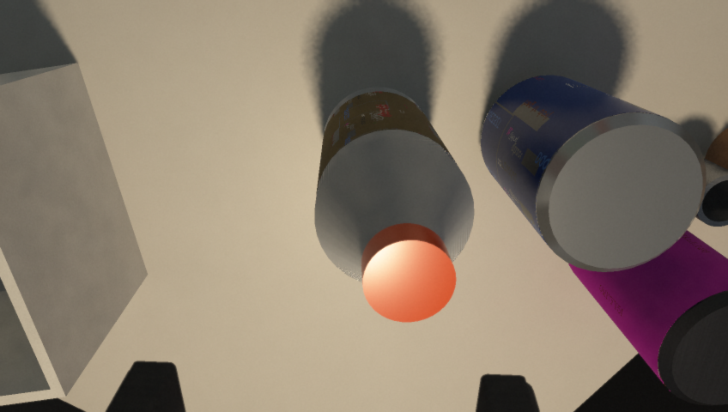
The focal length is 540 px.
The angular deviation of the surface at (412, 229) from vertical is 0 degrees.
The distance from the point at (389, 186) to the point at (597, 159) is 9.3 centimetres.
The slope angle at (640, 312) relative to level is 90 degrees.
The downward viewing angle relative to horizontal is 68 degrees.
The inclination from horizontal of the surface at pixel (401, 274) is 0 degrees.
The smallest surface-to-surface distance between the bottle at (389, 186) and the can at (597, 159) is 3.0 centimetres.
